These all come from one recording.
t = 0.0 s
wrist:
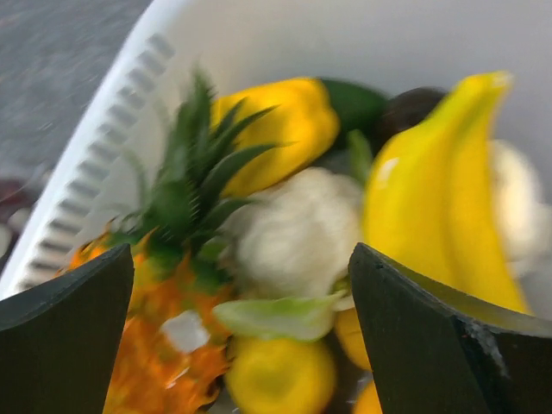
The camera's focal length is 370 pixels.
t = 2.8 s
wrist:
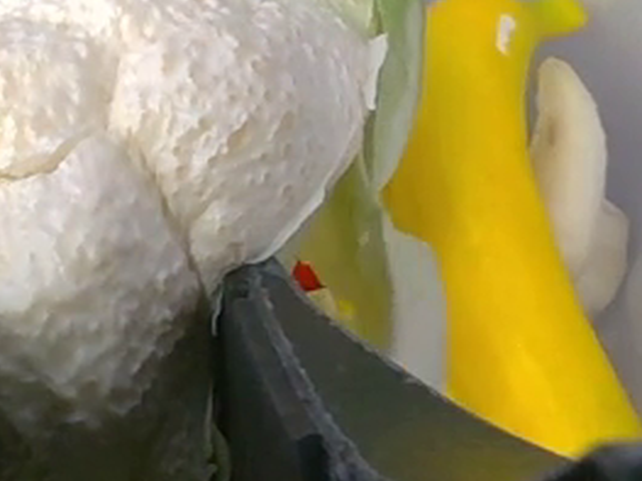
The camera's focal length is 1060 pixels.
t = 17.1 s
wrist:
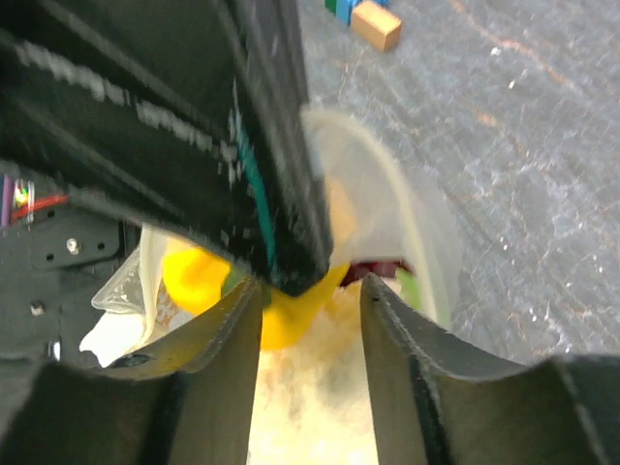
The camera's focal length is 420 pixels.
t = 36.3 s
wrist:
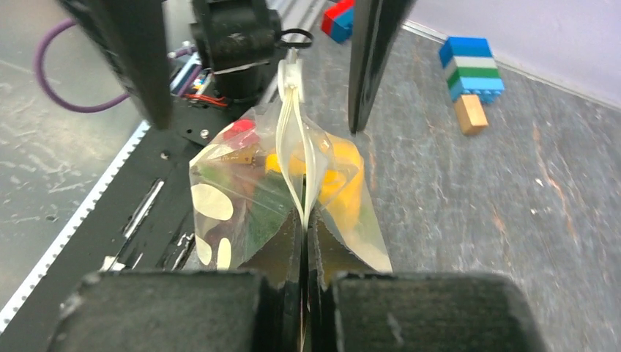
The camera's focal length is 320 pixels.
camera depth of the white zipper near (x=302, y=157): 0.134 meters
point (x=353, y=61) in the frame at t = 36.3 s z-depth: 0.114 meters
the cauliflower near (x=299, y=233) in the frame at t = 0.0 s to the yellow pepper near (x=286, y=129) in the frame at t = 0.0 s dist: 0.060 meters
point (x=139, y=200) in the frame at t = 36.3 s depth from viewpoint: 0.354 meters
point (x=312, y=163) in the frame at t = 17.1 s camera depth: 0.082 meters
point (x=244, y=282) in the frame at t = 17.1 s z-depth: 0.131 meters
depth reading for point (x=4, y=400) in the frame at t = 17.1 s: 0.033 meters
